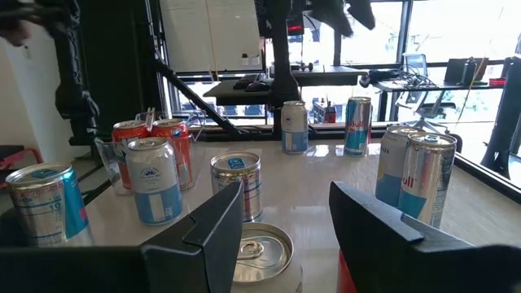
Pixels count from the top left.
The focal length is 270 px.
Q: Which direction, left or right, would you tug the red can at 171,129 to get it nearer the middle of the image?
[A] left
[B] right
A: [B]
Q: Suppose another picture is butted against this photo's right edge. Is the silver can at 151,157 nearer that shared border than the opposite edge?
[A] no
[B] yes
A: [A]
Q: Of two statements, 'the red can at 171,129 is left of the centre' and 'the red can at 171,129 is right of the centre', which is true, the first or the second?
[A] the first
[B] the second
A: [A]
